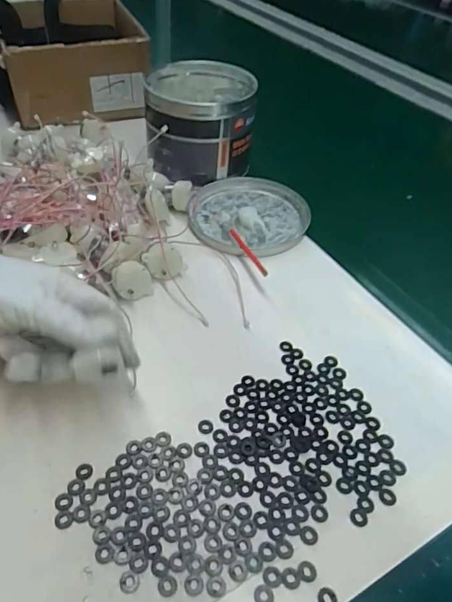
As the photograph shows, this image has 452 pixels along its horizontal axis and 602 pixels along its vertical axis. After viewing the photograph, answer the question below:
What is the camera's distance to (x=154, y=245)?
0.400 metres

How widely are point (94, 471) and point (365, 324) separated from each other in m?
0.248

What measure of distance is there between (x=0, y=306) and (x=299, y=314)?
0.244 metres

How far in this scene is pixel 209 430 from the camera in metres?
0.314

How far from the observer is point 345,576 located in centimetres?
25.9

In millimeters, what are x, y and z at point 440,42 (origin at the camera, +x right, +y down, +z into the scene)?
(605, -731, 1294)

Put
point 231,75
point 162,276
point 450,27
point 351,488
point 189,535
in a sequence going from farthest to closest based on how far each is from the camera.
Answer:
point 450,27 → point 231,75 → point 162,276 → point 351,488 → point 189,535

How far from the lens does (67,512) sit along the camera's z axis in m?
0.267

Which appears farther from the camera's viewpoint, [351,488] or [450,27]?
[450,27]

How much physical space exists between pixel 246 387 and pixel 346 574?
13.2 cm

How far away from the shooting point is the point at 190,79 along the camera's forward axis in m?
0.554

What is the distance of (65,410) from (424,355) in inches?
11.27

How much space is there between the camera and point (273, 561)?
0.261m

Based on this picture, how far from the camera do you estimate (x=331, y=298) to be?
0.420 meters

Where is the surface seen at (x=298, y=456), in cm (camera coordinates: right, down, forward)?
(4.8, 10.5, 30.6)

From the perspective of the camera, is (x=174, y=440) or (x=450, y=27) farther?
(x=450, y=27)

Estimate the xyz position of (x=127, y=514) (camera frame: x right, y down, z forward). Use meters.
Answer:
(-0.060, 0.130, 0.272)

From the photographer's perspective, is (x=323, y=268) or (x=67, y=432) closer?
(x=67, y=432)

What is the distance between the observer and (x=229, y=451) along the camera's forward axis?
0.306m

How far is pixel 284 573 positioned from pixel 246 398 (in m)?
0.114

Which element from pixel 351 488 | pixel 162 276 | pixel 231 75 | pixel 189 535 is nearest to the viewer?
pixel 189 535

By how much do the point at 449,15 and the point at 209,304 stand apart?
50.45 inches

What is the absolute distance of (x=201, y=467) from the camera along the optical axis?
297mm
